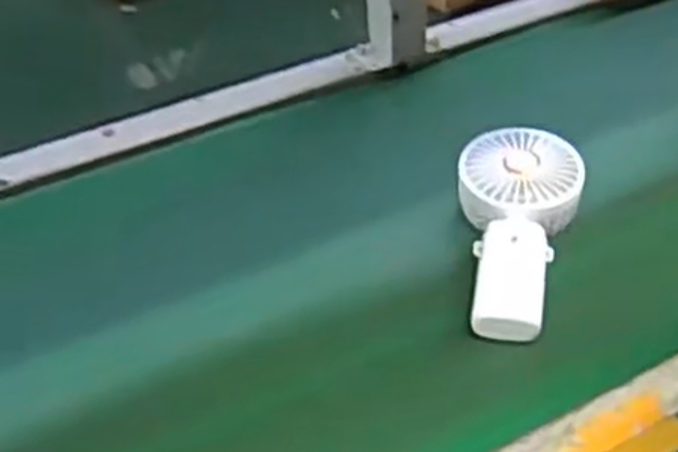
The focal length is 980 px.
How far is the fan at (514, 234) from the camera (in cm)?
68.5
